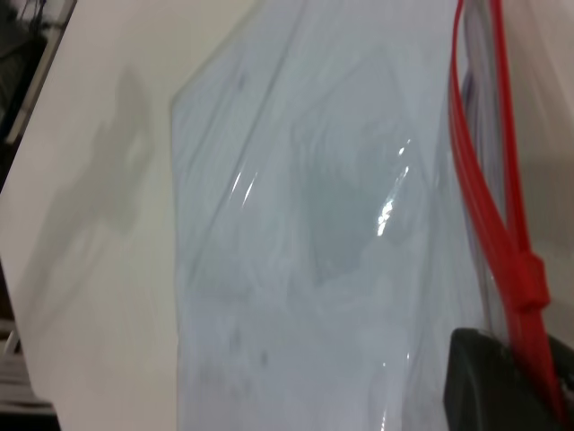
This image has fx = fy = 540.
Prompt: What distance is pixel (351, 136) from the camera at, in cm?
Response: 23.4 cm

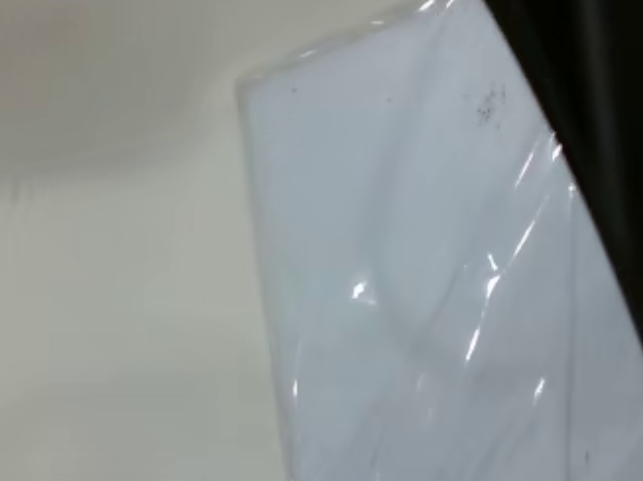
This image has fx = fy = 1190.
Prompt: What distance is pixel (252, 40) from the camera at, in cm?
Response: 41.0 cm

